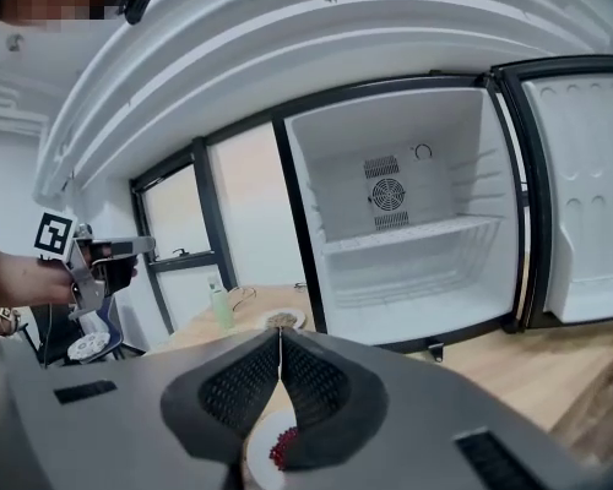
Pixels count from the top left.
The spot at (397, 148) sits 0.430 meters from the camera.
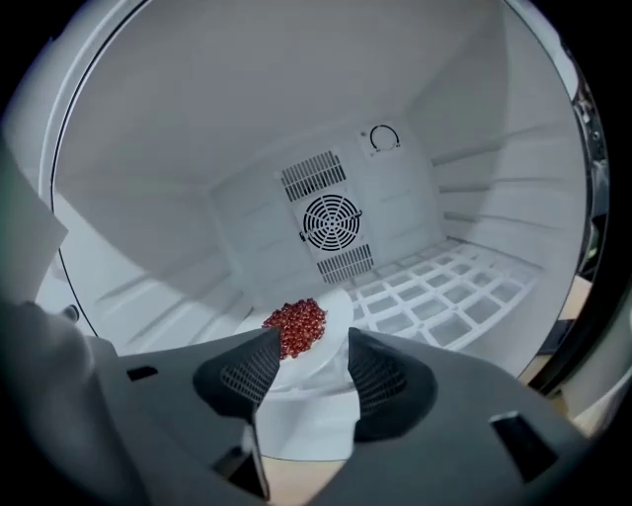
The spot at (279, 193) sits 0.204 meters from the camera.
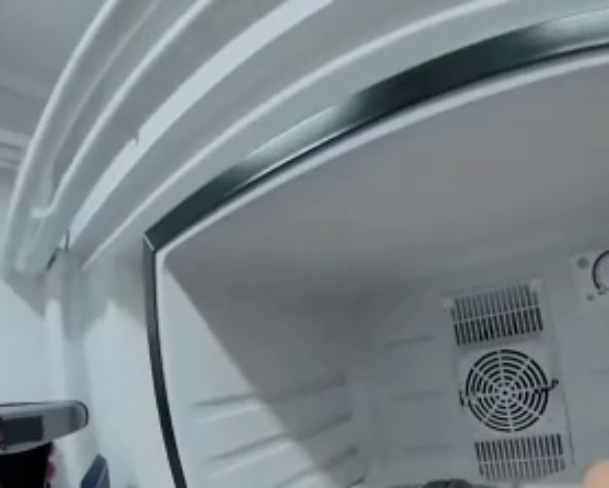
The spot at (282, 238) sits 0.235 meters from the camera.
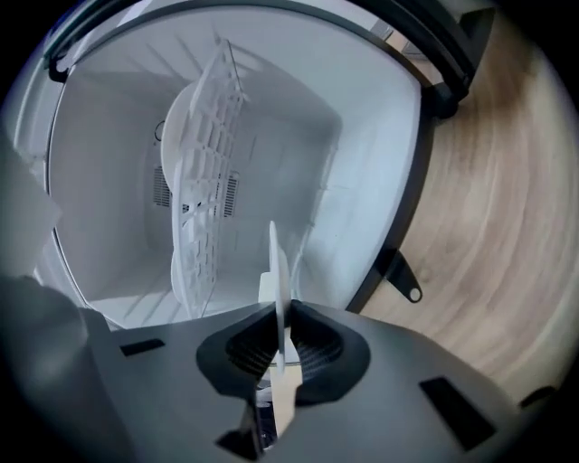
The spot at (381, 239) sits 0.101 meters from the camera.
